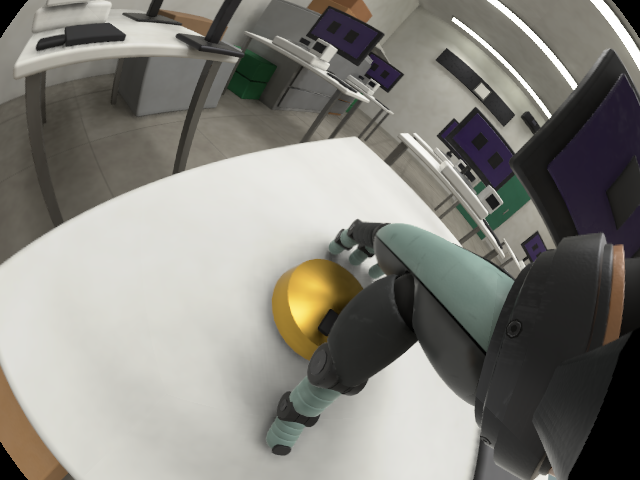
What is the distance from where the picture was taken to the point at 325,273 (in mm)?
158

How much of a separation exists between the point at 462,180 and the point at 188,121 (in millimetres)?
1677

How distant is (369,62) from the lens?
291.8cm

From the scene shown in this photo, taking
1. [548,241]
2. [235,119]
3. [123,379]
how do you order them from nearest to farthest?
[123,379] → [235,119] → [548,241]

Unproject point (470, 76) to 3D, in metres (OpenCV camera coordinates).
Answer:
(4.012, -4.359, 4.017)

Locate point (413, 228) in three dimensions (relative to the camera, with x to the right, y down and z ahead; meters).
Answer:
(0.043, -0.005, 0.099)

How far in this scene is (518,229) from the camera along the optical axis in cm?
516.8

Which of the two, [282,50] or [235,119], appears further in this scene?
[235,119]

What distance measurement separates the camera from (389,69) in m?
2.92

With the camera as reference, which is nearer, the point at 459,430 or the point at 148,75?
the point at 459,430

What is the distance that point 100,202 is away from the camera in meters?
0.69

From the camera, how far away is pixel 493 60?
3458mm

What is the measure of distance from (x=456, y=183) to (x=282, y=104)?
2.08 meters

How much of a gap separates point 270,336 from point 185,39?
763 mm

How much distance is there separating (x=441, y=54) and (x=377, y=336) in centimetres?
720.3

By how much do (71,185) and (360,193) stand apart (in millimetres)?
1304

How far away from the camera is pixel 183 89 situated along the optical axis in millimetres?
1232

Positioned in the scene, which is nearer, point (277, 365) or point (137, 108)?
point (277, 365)

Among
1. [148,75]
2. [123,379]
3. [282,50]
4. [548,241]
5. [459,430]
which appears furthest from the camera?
[548,241]

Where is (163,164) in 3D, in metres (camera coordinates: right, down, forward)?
(-0.887, -0.428, 1.032)

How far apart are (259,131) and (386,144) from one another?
12.992 feet

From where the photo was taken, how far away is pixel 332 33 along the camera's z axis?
1.62 m

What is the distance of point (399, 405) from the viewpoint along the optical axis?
0.14m
